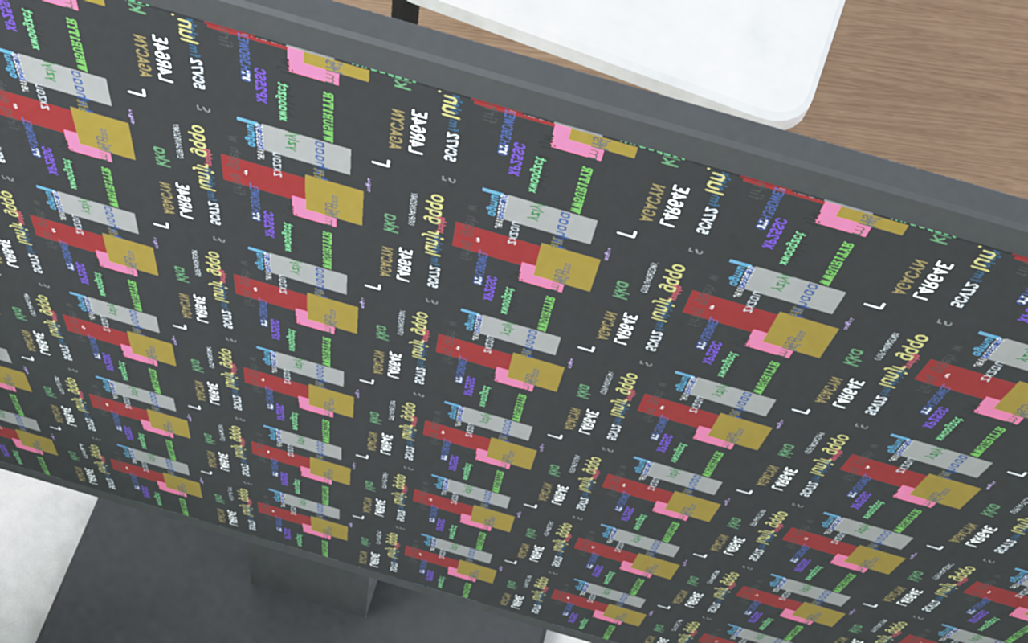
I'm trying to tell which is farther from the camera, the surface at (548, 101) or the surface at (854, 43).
the surface at (854, 43)

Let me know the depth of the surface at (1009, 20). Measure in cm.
210.6 cm

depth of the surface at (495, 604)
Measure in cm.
58.3 cm

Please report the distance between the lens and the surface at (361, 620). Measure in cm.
68.0 cm

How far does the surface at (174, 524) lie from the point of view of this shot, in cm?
69.1 cm

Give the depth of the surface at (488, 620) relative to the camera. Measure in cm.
68.7 cm

